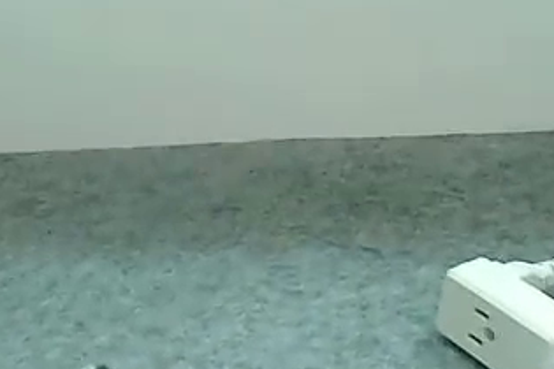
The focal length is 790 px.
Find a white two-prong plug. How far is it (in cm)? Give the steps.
Location: (514, 329)
Opposite edges: (485, 364), (539, 291)
Size in pixels = √((539 - 485)² + (364 - 291)²) = 91 px
Real size ≈ 3.9 cm
Distance = focal length × real size / size in pixels = 790 × 3.9 / 91 = 33.9 cm
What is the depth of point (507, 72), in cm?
52.6
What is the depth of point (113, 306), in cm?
40.9
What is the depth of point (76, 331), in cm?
39.6
